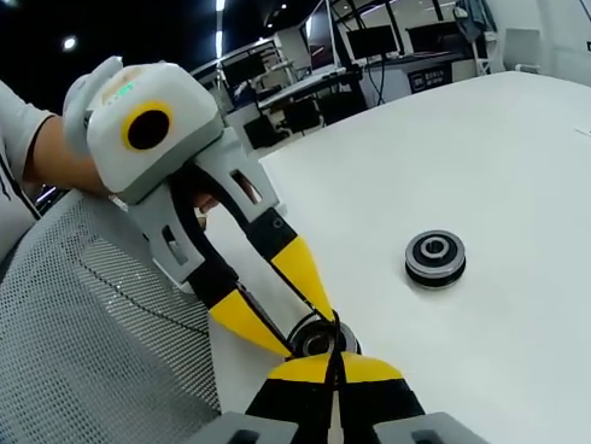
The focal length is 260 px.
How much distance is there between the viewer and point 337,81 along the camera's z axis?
0.666 m

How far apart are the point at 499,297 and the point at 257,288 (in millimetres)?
191

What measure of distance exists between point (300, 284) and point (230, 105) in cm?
404.5

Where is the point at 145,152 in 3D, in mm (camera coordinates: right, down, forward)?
(-77, -35, 110)

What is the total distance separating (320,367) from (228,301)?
2.30 inches

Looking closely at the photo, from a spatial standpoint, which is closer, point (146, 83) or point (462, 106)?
point (146, 83)

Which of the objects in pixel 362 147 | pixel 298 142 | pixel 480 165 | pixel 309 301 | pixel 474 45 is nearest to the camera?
pixel 309 301

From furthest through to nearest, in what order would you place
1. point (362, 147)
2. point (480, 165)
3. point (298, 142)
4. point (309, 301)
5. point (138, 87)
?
point (298, 142) > point (362, 147) > point (480, 165) > point (309, 301) > point (138, 87)

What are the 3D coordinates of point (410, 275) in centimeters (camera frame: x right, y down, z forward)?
(7.6, 3.6, 15.4)

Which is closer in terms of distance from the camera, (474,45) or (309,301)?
(309,301)

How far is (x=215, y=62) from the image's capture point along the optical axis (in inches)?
157.90

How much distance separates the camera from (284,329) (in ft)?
0.564

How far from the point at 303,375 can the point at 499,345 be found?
0.109m

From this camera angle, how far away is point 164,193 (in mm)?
138

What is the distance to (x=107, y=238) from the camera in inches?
8.30

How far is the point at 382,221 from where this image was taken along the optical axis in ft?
0.729

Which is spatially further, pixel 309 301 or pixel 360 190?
pixel 360 190

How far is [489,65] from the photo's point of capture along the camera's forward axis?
4.716 ft

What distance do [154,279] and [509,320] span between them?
0.297m

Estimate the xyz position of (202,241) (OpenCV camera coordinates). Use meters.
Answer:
(-0.053, 0.011, 0.138)

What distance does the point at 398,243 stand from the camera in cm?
19.3

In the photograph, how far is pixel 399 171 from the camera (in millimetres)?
281

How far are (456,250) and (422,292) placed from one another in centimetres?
3.6
